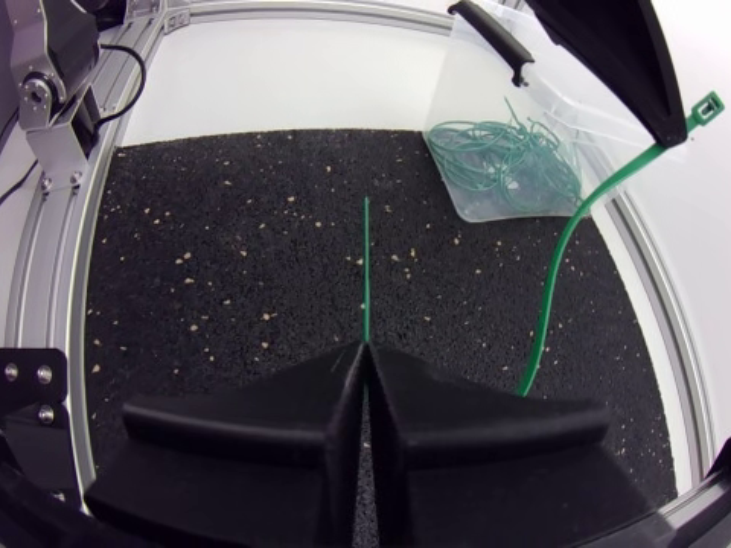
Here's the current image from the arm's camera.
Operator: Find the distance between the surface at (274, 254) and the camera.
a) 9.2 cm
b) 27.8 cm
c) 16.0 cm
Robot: b
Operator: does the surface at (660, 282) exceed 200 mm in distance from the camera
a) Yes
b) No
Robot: a
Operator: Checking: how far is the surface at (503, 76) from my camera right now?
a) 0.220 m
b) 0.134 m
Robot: a
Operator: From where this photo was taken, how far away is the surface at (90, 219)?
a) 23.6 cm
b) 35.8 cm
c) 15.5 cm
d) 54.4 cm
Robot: a
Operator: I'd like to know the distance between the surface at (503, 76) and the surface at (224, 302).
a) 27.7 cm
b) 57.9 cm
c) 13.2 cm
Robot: a
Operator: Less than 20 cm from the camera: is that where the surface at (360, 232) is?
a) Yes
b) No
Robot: b
